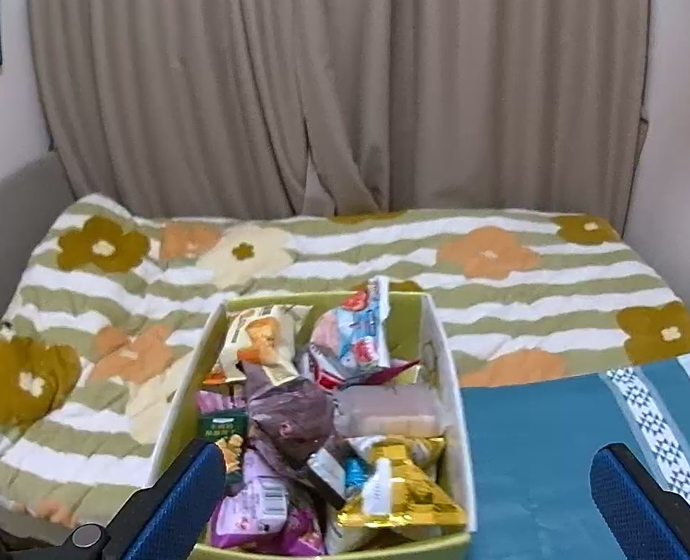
1. Of the point at (388, 400) and the point at (73, 440), which sits deeper in the scene?
The point at (73, 440).
2. Of the point at (277, 391) and the point at (683, 225), which sits deeper in the scene?
The point at (683, 225).
3. Of the point at (618, 54) and the point at (254, 338), which sits deeper in the scene?
The point at (618, 54).
4. What distance is the point at (647, 328) from the camera at?
840 millimetres.
